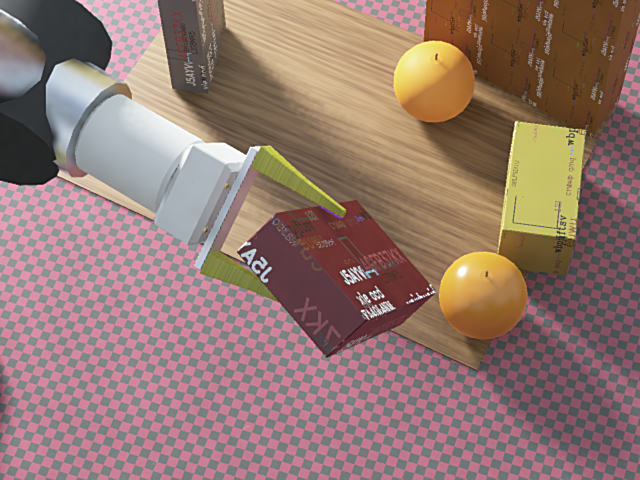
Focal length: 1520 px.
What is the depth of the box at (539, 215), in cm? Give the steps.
Physical span ≈ 13.6 cm
Opposite edges: (533, 270), (551, 126)
Span in pixels = √((551 - 533)² + (270 - 126)²) = 145 px
Distance from the camera = focal length × physical span / span in pixels = 1520 × 13.6 / 145 = 142.6 cm
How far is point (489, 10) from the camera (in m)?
1.453
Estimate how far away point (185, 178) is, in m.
1.020
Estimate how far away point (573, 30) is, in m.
1.397
